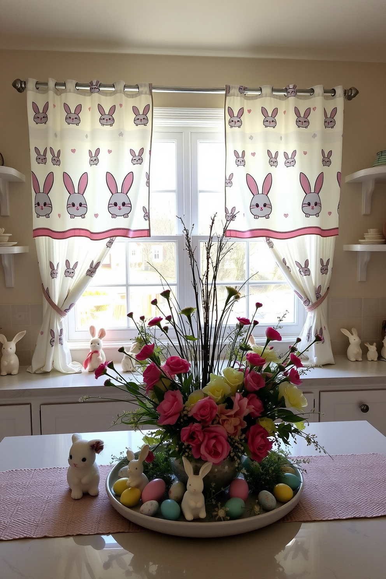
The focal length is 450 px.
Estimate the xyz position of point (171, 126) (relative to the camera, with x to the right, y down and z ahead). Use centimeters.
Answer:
(-14, -104, 285)

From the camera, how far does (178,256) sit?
295 centimetres

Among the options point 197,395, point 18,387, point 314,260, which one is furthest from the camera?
point 314,260

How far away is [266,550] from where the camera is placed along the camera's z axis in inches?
37.4

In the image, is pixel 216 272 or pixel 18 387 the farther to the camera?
pixel 18 387

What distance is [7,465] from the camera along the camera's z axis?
1340 mm

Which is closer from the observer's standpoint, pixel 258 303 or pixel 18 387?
pixel 258 303

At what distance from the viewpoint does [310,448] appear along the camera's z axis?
1432mm

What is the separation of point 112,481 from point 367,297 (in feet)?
7.75

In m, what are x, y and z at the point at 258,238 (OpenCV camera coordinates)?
(0.44, -0.34, 2.97)

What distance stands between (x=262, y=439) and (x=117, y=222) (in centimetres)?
190

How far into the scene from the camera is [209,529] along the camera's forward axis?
964 millimetres

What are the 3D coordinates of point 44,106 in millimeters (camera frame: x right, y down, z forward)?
(-857, -1052, 2574)

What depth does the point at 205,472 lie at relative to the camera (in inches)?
39.2

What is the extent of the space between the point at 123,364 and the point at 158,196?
110cm

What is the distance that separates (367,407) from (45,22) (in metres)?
2.76

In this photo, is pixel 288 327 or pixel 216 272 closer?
pixel 216 272

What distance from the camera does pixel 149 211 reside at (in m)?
2.68

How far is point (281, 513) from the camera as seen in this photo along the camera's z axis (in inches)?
40.4

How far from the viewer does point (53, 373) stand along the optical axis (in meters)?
2.64

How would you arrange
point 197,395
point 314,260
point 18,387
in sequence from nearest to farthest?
point 197,395 < point 18,387 < point 314,260

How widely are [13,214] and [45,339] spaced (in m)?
0.80

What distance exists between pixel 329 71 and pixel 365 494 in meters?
2.63
